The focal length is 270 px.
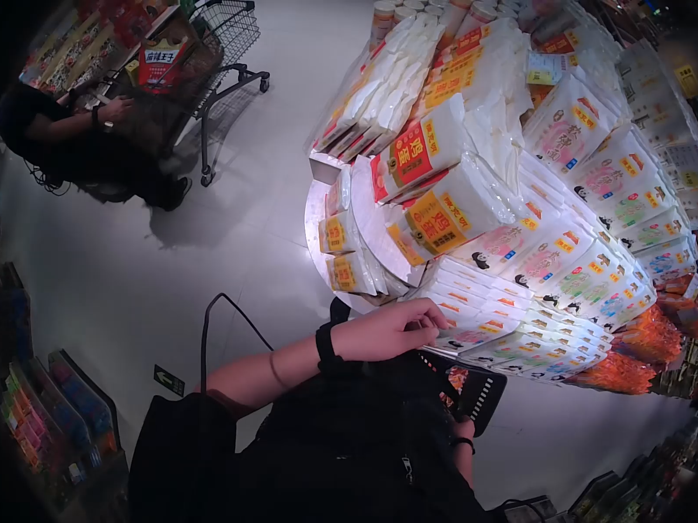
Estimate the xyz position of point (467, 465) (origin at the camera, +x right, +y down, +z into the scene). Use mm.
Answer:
(288, 526, 486)

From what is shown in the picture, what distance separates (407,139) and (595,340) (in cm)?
87.0

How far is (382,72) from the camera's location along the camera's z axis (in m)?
0.521

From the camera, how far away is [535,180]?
1.301ft

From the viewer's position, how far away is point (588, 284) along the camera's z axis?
48.5 centimetres

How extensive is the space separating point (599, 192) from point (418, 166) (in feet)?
1.360

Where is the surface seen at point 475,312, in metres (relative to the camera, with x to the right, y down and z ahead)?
(0.272, 0.111, 0.530)

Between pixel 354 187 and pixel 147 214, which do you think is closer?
pixel 354 187

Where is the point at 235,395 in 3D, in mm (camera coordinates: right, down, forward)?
(-167, 191, 327)

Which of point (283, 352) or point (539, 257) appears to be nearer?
point (283, 352)

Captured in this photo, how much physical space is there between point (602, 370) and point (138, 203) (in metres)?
2.608

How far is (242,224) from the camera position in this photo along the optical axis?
1.547m

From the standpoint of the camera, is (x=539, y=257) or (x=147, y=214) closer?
(x=539, y=257)

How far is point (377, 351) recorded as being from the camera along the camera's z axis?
0.333m

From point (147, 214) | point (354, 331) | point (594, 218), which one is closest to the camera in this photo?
point (354, 331)

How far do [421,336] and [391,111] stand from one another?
1.474 feet

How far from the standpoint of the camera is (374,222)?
61.3cm

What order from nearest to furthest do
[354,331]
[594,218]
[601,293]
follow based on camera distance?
[354,331] < [594,218] < [601,293]

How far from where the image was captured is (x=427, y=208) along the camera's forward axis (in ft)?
1.541

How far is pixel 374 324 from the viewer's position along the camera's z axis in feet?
1.131

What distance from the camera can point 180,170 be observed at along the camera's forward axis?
142.4 centimetres

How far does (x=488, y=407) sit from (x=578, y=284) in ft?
3.377

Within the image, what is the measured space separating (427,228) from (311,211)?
22.32 inches
